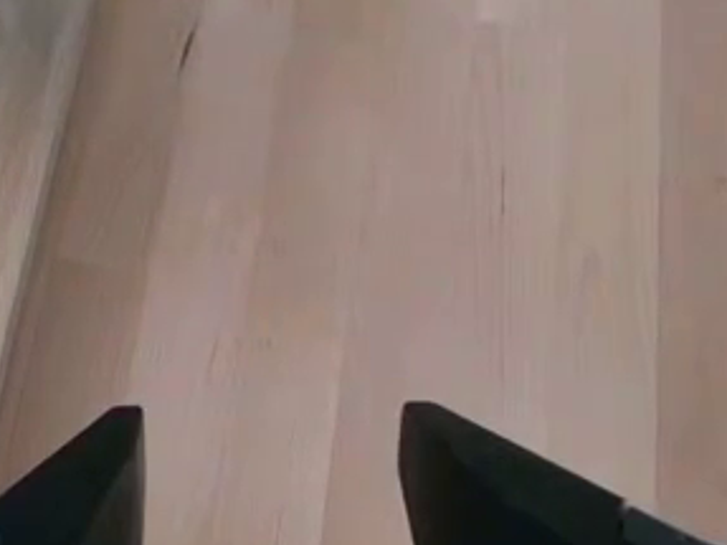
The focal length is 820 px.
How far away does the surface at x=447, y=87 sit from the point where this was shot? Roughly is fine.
~43 cm
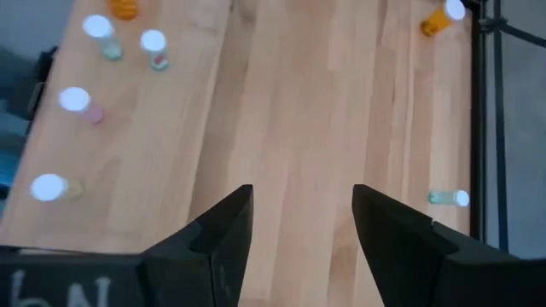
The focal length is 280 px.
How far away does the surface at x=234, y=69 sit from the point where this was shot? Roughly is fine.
~45 cm
